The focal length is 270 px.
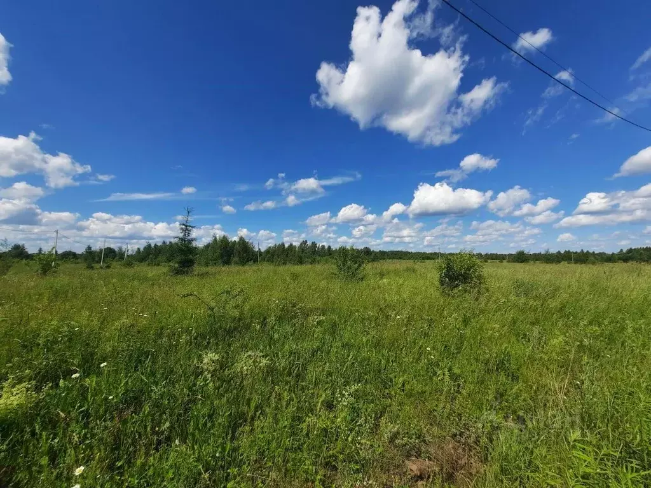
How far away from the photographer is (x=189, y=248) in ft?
52.2

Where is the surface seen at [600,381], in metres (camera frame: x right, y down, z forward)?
(3.14, 1.57, 3.09)

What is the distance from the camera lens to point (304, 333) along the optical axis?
182 inches

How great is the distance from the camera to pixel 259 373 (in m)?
3.18

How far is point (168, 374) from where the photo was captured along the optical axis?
3.15 meters

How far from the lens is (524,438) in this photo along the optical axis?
2.31m

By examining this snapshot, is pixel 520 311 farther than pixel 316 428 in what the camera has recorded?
Yes

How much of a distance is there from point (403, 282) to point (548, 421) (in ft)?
27.6

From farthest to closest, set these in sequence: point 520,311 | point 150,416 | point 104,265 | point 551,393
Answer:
point 104,265 → point 520,311 → point 551,393 → point 150,416

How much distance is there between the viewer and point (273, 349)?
3.93m

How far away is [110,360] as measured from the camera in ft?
10.6

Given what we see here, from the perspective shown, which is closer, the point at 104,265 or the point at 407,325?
the point at 407,325

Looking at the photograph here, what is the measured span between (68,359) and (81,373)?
36 centimetres

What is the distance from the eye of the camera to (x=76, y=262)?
34531 mm

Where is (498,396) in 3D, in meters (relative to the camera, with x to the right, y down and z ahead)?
(1.97, 1.73, 3.08)

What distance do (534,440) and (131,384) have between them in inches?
150

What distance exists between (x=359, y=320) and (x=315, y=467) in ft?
10.4

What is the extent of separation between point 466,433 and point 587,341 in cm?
313

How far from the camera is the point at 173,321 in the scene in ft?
15.2

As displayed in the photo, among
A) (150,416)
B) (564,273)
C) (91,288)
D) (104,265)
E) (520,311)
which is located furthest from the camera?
(104,265)

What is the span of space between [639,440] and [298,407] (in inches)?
108

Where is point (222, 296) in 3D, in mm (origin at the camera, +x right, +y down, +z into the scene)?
(-2296, 1166, 6004)
